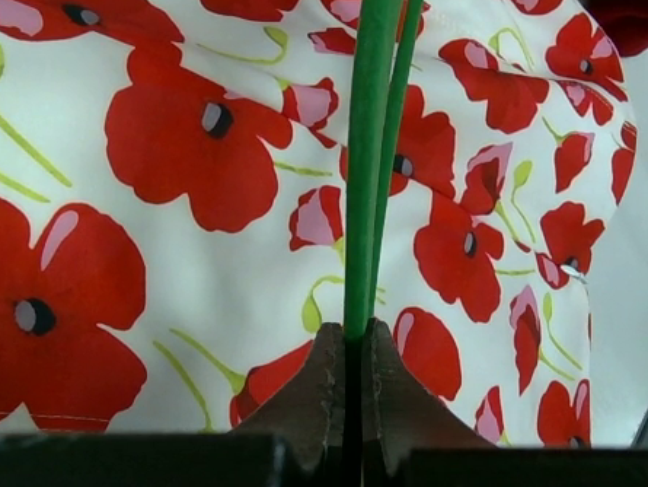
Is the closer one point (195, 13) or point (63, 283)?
point (63, 283)

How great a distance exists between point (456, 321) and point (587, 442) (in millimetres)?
99

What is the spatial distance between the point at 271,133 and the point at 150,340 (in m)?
0.08

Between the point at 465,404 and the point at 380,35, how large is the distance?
16.4cm

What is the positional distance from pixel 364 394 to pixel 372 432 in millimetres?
18

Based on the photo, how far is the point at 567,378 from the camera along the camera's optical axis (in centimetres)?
26.4

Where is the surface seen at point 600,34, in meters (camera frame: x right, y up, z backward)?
(0.164, 0.124, -0.329)

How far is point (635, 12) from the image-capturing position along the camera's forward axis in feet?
1.17

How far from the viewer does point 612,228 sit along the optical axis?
32.9cm

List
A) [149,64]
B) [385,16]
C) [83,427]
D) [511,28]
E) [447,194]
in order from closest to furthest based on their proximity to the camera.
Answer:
[385,16] → [83,427] → [149,64] → [447,194] → [511,28]

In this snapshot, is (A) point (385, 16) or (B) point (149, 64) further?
(B) point (149, 64)

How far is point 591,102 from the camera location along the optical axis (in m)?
0.30

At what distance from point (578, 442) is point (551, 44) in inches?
8.46

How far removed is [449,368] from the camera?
0.22m

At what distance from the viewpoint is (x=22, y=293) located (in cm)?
15.2

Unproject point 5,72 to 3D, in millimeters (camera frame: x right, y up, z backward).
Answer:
(-87, 47, -162)

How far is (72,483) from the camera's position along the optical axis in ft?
0.11

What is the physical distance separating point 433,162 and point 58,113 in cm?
14.5

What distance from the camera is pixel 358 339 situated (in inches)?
4.98

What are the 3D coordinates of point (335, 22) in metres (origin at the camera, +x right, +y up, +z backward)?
(0.005, 0.092, -0.242)

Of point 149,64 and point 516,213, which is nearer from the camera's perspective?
point 149,64

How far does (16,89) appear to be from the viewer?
16.2cm

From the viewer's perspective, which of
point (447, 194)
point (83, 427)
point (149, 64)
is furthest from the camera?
point (447, 194)
